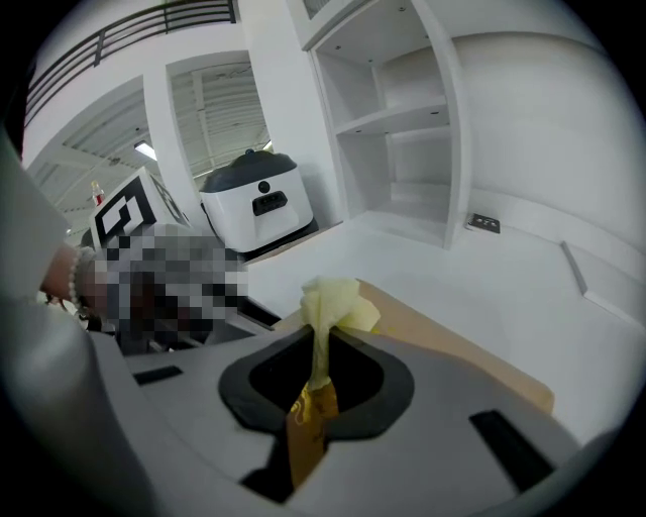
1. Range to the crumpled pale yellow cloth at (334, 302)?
Somewhere near 10.7 cm.
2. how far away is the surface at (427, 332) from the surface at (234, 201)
It's about 71.9 cm.
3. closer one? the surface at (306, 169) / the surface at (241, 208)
Going with the surface at (241, 208).
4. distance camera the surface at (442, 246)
Somewhere near 25.2 cm.
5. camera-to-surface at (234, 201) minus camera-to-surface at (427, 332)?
47.7 cm.
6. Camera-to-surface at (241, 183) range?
56.4 cm or so.
